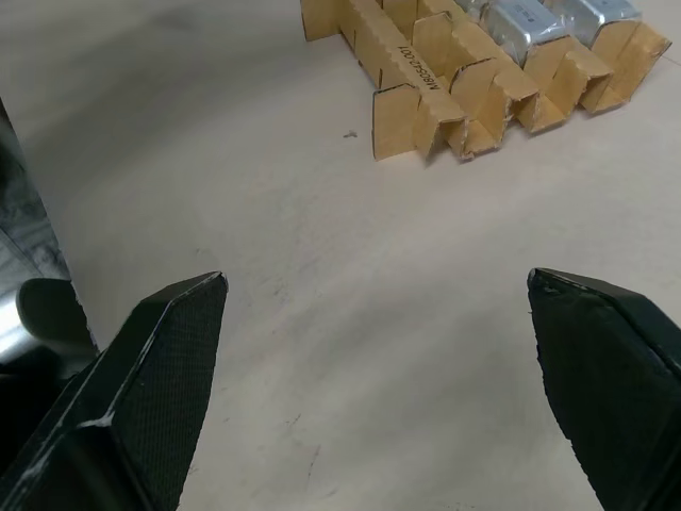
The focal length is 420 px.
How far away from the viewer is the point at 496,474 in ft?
0.503

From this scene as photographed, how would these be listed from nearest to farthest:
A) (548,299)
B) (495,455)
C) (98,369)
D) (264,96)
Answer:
(98,369)
(548,299)
(495,455)
(264,96)

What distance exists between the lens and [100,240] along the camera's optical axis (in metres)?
0.239

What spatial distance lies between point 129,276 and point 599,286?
217 millimetres

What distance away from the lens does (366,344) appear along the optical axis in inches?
7.64

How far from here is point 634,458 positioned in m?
0.063

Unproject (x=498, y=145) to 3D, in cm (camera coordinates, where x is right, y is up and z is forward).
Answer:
(9.5, 6.2, 24.0)

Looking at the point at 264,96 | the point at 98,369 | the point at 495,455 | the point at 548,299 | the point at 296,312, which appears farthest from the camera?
the point at 264,96

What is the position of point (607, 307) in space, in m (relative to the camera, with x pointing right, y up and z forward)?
(0.047, -0.009, 0.072)

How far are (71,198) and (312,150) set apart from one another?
150 mm

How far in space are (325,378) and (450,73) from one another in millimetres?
200

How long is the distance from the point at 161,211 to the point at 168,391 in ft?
0.646

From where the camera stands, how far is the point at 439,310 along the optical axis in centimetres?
19.8

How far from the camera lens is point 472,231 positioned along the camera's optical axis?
0.724ft

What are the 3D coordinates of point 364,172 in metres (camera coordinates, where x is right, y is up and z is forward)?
(0.018, 0.048, 0.247)

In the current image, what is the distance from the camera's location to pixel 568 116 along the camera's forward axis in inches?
9.58

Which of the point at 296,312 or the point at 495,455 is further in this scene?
the point at 296,312

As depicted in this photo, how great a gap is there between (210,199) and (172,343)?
0.612ft

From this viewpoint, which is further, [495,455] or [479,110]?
[479,110]

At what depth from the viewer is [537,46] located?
0.224 m

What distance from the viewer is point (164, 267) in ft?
0.739

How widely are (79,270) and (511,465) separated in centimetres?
22.9

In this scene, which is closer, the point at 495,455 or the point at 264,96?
the point at 495,455
